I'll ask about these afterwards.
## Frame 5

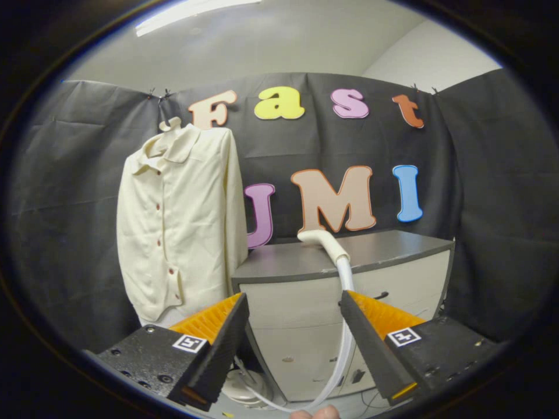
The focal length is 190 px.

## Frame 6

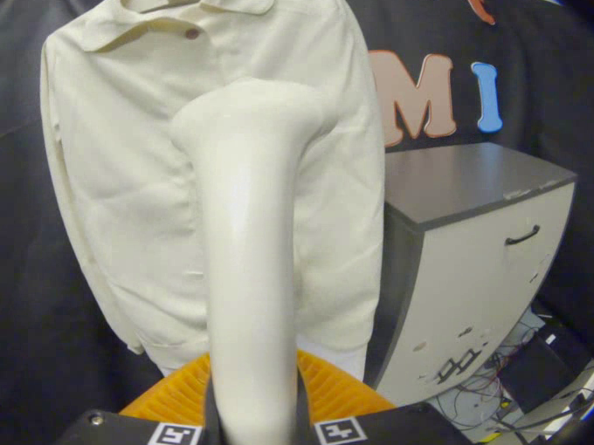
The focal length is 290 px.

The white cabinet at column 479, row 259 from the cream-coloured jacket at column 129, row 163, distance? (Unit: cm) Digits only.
47.8
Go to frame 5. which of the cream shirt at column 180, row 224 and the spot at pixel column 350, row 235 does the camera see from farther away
spot at pixel column 350, row 235
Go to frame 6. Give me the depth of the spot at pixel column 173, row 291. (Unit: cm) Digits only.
31.0
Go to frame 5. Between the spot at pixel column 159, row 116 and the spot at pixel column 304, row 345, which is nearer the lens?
spot at pixel column 304, row 345
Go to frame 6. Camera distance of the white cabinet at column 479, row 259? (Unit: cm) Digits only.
36.6
